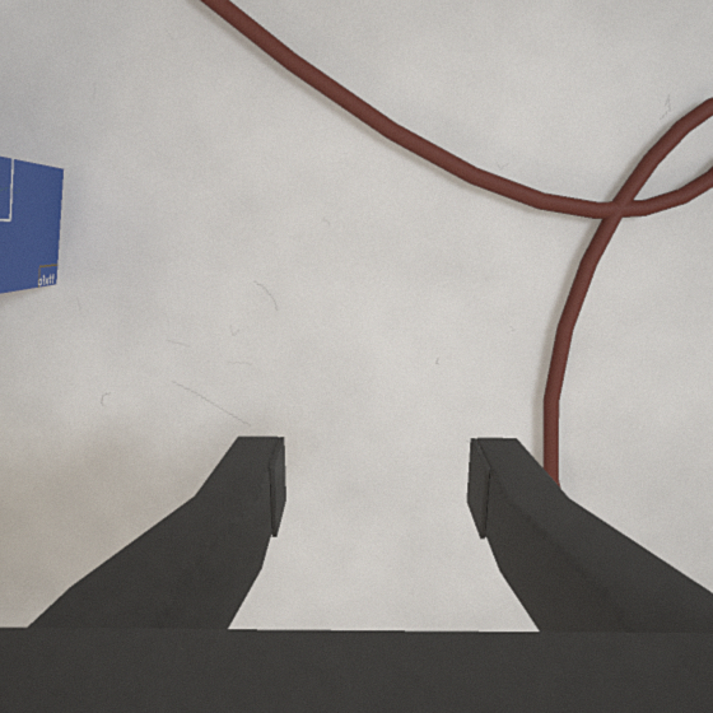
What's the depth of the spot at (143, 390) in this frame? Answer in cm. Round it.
Around 20 cm
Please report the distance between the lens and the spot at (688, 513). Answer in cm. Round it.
Around 20 cm
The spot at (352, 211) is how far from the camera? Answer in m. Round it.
Around 0.18 m
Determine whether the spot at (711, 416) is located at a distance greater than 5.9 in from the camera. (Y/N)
Y
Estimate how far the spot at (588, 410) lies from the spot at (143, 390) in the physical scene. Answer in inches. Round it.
Around 6 in
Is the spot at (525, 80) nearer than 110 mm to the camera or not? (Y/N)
N
